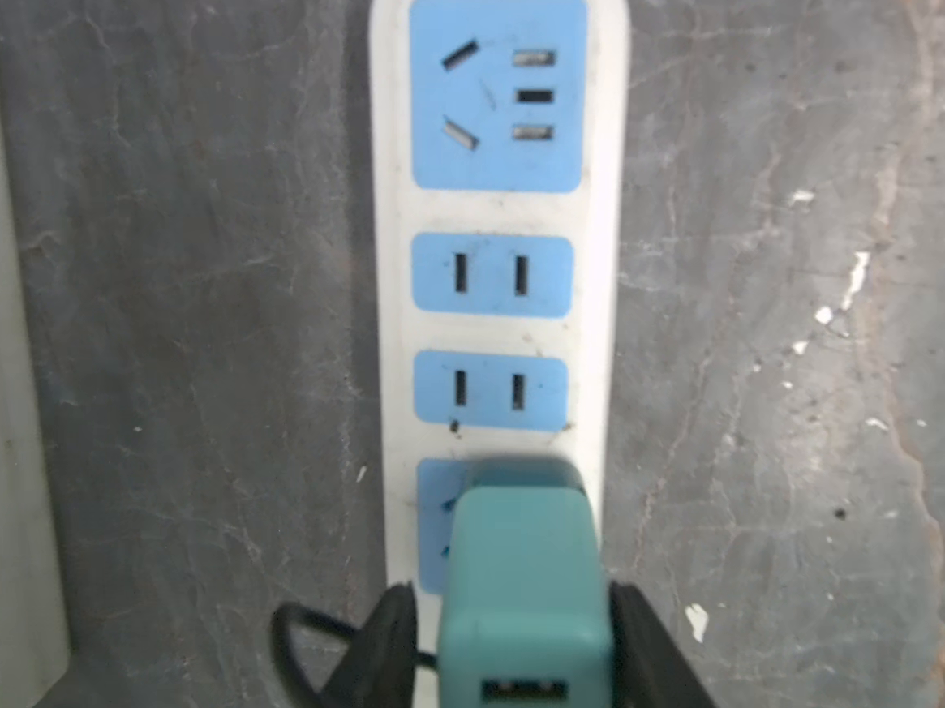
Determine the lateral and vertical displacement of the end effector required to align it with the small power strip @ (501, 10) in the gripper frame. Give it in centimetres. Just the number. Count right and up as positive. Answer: [-0.3, 8.6]
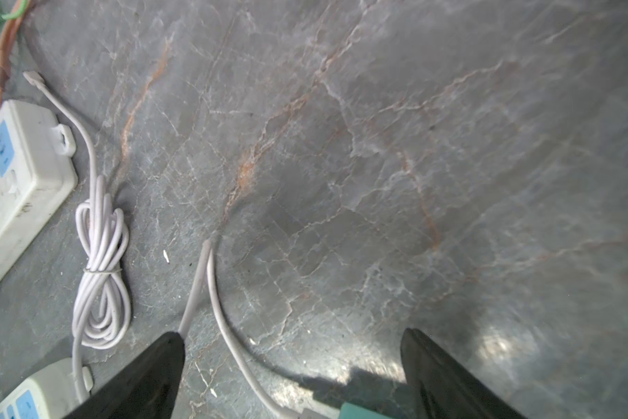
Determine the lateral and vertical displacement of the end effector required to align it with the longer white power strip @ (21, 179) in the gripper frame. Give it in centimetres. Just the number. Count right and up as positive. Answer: [-21.6, 2.4]
